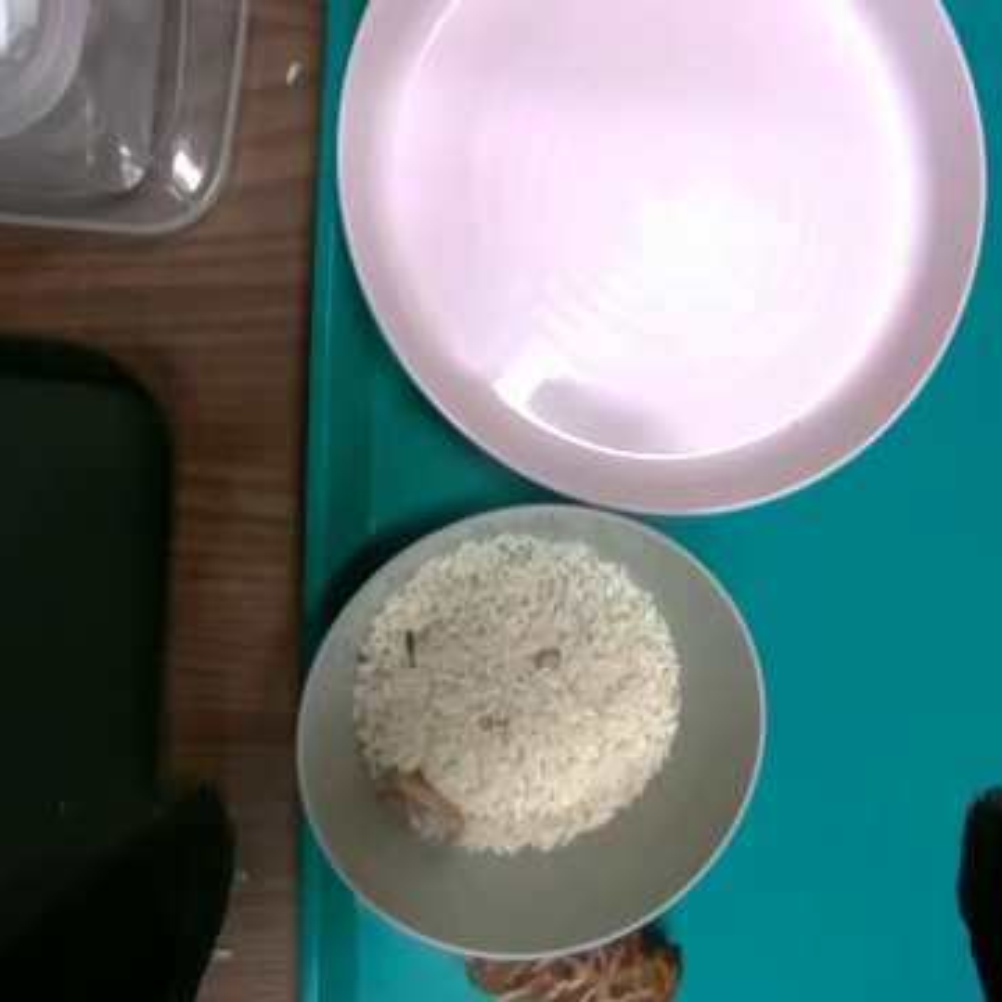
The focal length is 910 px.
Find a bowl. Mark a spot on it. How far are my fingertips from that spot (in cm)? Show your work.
Where the fingertips would meet: pixel (592, 824), depth ≈ 9.5 cm
Bowl: pixel (527, 905), depth ≈ 25.2 cm
Ahead = object depth − fingertip depth = 25.2 − 9.5 = 15.7 cm
Right of the fingertips ≈ -2.0 cm
Down from the fingertips ≈ 7.8 cm
Total distance = √(ahead² + right² + down²) = √(15.7² + (-2.0)² + 7.8²) = 17.6 cm
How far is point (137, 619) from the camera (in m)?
0.25
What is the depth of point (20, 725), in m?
0.24
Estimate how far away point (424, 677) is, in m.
0.25
